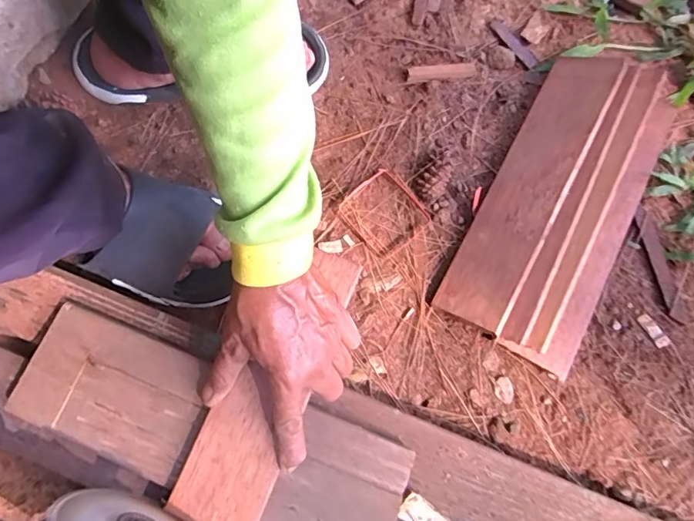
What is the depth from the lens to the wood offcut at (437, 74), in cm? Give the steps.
Edges: (406, 75), (476, 69)
Real size across the view ≈ 7.5 cm
Size in the image = sqrt((476 - 406)^2 + (75 - 69)^2) = 70 px
Focal length ≈ 470 px
Depth = focal length * real size / size in the image = 470 * 7.5 / 70 = 50.4 cm
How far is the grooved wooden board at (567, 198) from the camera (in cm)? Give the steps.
Edges: (639, 63), (499, 345)
Real size across the view ≈ 29.6 cm
Size in the image = sqrt((639 - 499)^2 + (345 - 63)^2) = 315 px
Depth = focal length * real size / size in the image = 470 * 29.6 / 315 = 44.2 cm
